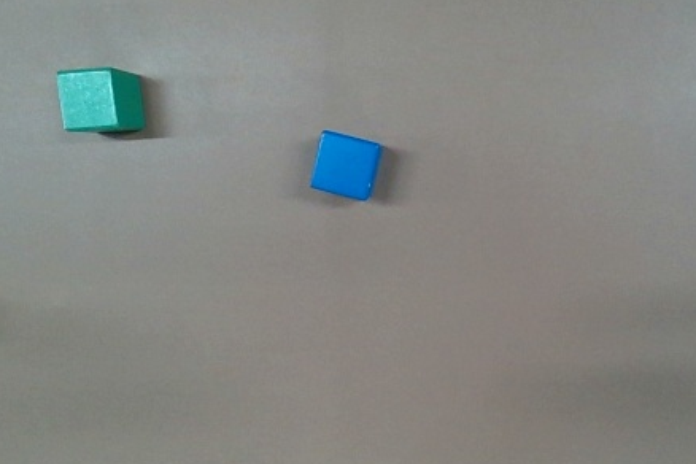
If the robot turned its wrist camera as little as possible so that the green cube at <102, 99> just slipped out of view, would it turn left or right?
right

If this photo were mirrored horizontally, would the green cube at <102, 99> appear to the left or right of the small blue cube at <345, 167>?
right

